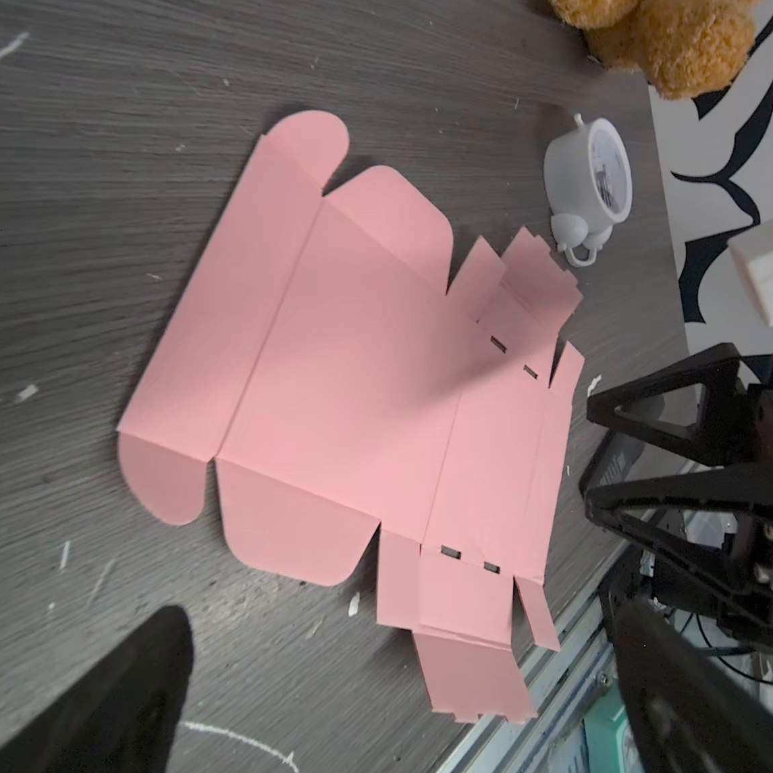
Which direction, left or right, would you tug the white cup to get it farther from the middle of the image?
Right.
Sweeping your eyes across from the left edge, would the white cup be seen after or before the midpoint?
After.
